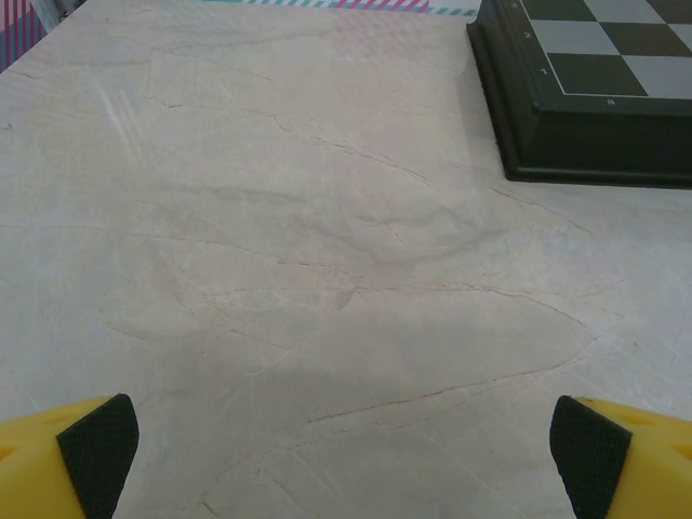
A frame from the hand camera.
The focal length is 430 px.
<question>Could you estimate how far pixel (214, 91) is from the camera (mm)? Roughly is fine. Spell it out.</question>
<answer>Two hundred seventy-eight millimetres.</answer>
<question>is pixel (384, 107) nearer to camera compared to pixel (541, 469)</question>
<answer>Nope.</answer>
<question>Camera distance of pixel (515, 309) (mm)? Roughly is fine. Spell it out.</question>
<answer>One hundred seventy-six millimetres.</answer>
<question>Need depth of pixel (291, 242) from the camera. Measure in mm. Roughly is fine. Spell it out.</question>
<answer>One hundred ninety-eight millimetres.</answer>
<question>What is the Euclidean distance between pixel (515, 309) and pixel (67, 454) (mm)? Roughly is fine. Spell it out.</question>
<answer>One hundred fifty-nine millimetres.</answer>
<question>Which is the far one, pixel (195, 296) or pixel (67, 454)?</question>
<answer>Pixel (195, 296).</answer>
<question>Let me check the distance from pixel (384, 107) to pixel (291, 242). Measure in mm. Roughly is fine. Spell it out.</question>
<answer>One hundred twenty-one millimetres.</answer>
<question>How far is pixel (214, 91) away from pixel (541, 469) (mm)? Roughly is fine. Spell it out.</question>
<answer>Two hundred seventy-two millimetres.</answer>
